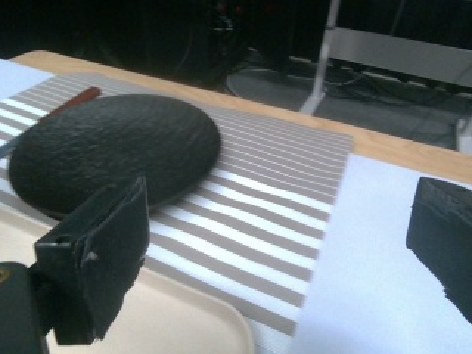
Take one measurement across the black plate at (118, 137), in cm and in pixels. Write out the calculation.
True span ≈ 20.3 cm
Edge pixels: (9, 164), (219, 144)
Span in the image = √((219 − 9)² + (164 − 144)²) = 211 px
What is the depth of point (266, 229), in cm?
28.9
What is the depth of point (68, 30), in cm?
140.5
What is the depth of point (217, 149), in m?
0.336
